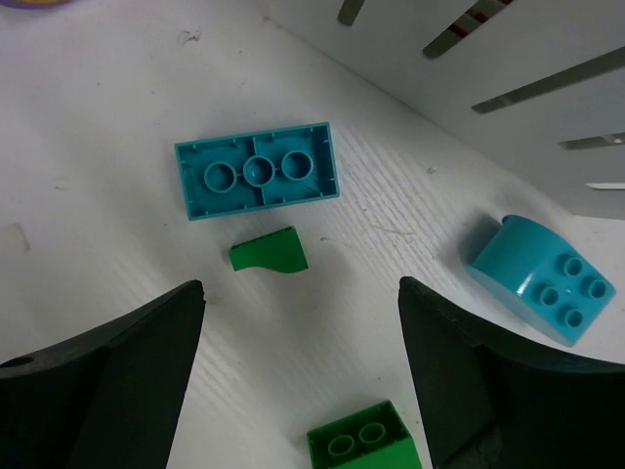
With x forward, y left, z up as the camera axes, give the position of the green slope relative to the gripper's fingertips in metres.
(0.022, 0.014, 0.012)
